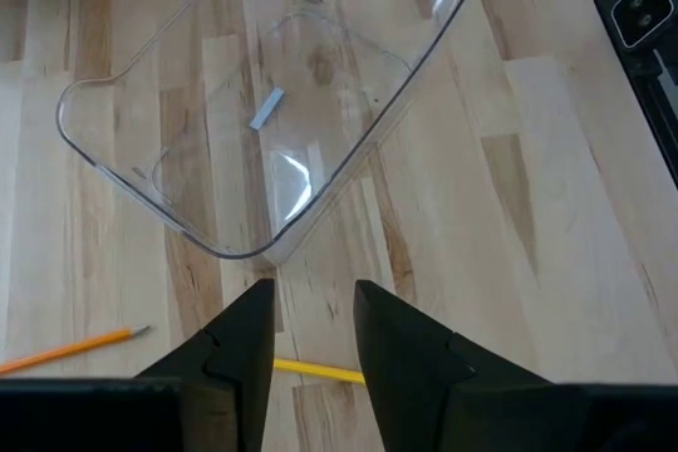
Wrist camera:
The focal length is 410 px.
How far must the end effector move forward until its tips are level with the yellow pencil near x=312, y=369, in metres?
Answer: 0.148 metres
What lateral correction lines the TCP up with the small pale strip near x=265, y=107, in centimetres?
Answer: 2.8 centimetres to the left
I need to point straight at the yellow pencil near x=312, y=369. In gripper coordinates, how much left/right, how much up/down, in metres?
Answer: 0.010 metres to the right, 0.143 metres down
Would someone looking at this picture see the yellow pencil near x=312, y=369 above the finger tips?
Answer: no
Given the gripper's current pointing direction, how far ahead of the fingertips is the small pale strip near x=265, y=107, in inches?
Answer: 11.2 inches
